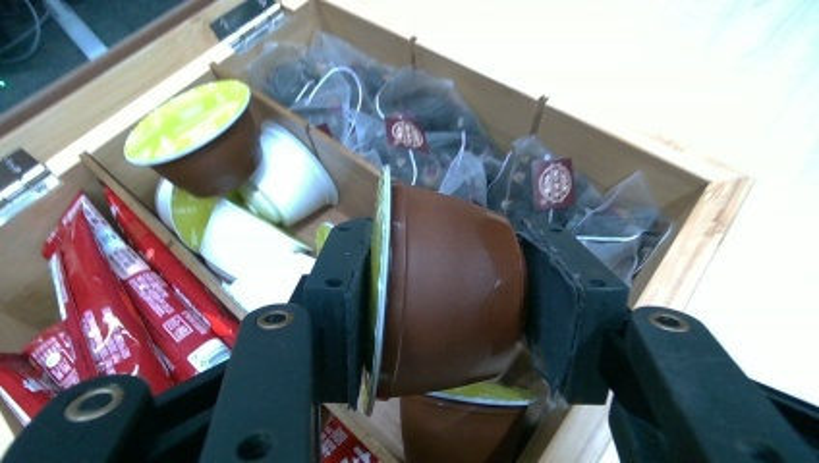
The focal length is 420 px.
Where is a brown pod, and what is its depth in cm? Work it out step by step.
Location: (452, 323)
Edges: (447, 386), (461, 201)
Size in pixels = √((461 - 447)² + (386 - 201)²) = 186 px
Real size ≈ 4.0 cm
Depth = focal length · real size / size in pixels = 420 · 4.0 / 186 = 9.0 cm
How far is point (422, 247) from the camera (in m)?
0.083
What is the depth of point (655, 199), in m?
0.165
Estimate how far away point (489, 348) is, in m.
0.087
